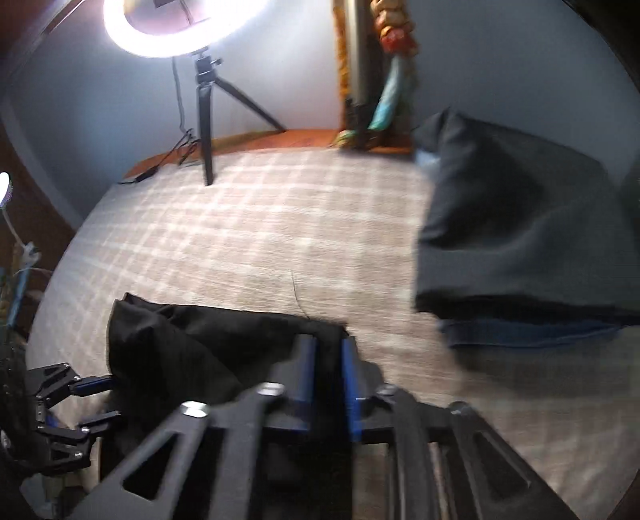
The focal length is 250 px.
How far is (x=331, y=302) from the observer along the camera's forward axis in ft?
0.632

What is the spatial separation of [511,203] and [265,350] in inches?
7.93

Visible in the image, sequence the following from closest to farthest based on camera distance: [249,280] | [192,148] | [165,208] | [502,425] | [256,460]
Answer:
[256,460] < [502,425] < [249,280] < [165,208] < [192,148]

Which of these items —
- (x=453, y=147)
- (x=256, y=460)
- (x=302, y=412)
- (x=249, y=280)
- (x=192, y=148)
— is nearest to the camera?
(x=256, y=460)

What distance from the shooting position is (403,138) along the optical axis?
29.3cm

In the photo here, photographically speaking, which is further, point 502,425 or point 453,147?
point 453,147

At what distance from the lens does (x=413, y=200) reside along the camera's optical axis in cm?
23.8

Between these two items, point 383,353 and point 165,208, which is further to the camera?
point 165,208

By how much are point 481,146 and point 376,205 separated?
0.397 ft

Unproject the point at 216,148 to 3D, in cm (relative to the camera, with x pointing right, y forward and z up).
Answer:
(-18.8, 39.7, 24.8)

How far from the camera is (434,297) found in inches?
5.27

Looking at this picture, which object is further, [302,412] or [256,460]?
[302,412]

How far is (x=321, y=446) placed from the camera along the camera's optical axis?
0.128 meters

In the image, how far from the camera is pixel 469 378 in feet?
0.469

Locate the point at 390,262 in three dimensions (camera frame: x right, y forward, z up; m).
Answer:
(0.060, 0.203, 0.017)

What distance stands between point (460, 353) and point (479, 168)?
0.141 meters

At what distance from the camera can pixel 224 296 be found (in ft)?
0.694

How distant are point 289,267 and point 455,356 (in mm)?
150

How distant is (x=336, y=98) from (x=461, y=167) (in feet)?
0.872

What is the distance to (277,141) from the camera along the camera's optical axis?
0.368m

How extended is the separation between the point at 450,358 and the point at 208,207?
12.11 inches

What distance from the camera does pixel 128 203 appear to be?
385 millimetres

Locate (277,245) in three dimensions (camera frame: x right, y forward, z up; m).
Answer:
(-0.038, 0.233, 0.034)
